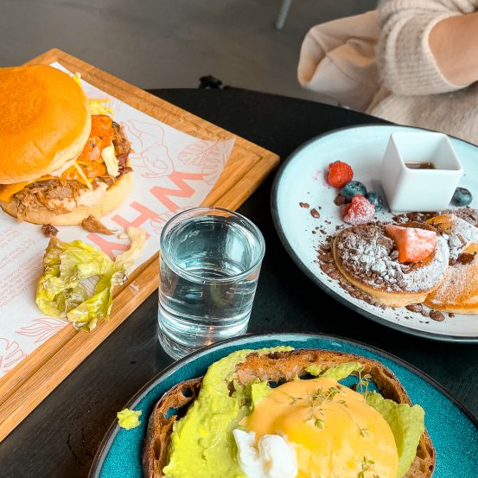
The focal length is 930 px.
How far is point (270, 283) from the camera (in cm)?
65.9
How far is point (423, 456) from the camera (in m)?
0.53
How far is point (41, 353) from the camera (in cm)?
57.5
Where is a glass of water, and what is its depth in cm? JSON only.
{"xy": [207, 278], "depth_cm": 56.8}
